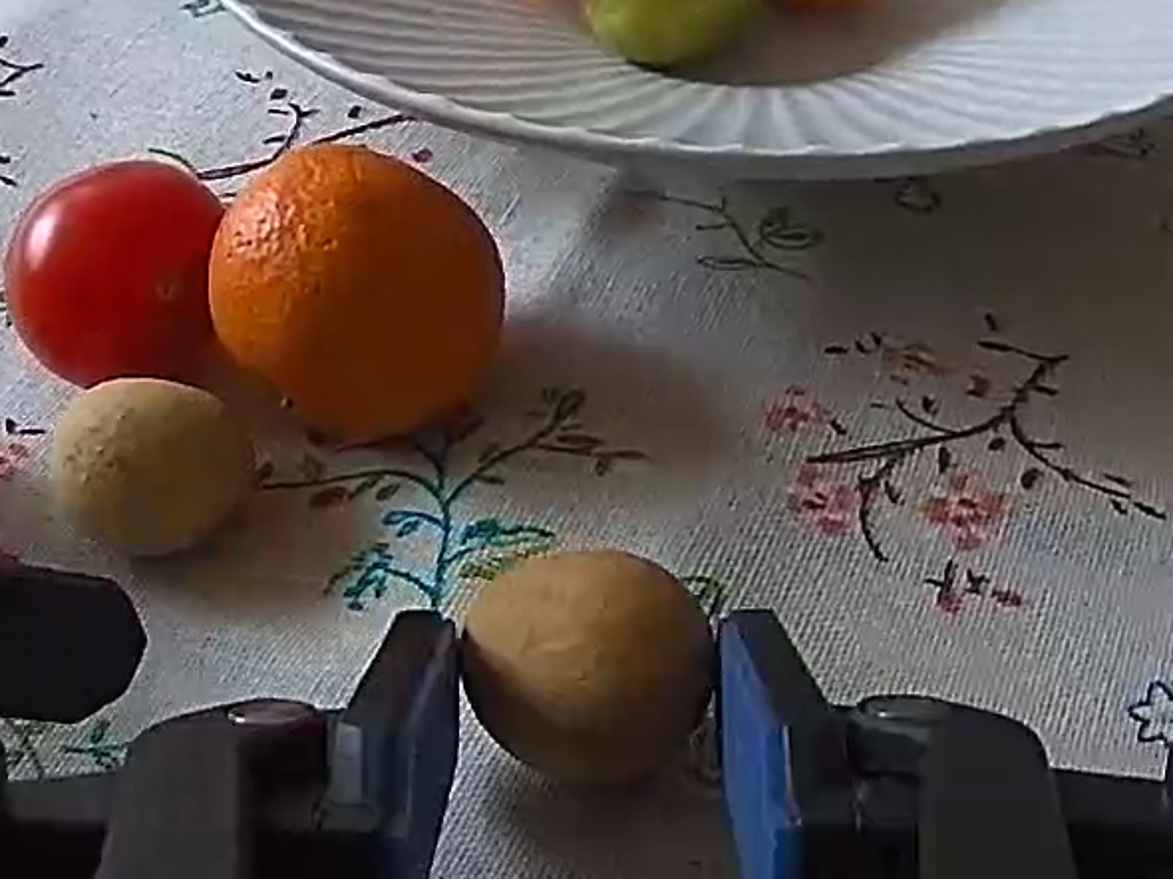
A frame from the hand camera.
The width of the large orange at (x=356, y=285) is 0.041 m.
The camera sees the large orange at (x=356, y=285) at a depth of 0.188 m.
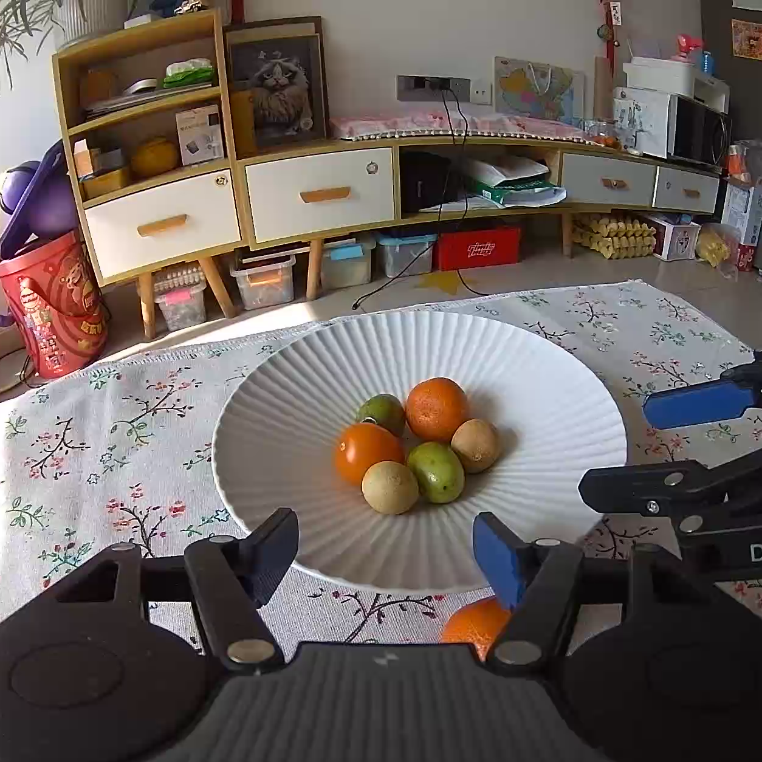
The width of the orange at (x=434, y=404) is 0.033 m.
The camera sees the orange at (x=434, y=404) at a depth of 0.241 m.
